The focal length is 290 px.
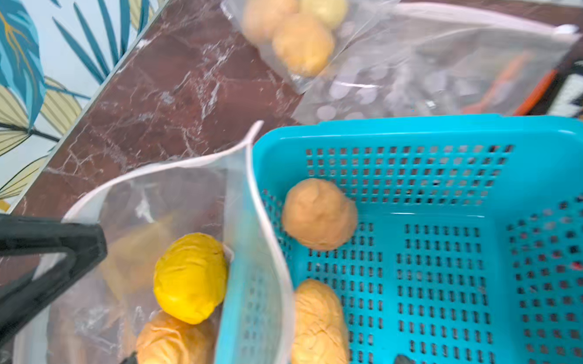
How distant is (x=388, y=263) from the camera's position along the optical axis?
0.31m

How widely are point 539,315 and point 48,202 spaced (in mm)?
612

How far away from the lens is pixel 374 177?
11.78 inches

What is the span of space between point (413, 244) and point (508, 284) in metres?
0.08

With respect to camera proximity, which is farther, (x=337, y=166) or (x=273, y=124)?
(x=273, y=124)

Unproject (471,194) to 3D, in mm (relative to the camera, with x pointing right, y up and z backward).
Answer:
(170, -12, -301)

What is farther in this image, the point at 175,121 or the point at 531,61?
the point at 175,121

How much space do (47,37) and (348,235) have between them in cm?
58.4

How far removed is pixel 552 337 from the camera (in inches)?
9.24

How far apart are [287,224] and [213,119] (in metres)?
0.23

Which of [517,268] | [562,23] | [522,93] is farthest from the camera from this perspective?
[562,23]

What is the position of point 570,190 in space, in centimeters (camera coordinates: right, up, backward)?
(20.4, -0.7, -23.8)

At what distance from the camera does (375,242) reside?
32.3 centimetres

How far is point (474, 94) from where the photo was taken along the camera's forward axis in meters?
0.35

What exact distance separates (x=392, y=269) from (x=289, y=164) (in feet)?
0.48

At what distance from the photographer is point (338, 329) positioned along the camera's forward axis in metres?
0.25

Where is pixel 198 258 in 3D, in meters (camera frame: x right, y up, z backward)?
(-0.069, -0.053, -0.208)

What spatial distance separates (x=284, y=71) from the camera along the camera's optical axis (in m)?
0.42

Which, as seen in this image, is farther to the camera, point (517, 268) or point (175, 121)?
point (175, 121)

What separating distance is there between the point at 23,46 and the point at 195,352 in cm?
55.2

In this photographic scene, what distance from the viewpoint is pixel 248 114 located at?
1.415 feet

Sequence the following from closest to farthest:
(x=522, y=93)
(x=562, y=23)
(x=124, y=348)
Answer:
1. (x=124, y=348)
2. (x=522, y=93)
3. (x=562, y=23)

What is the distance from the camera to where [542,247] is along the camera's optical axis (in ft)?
0.84
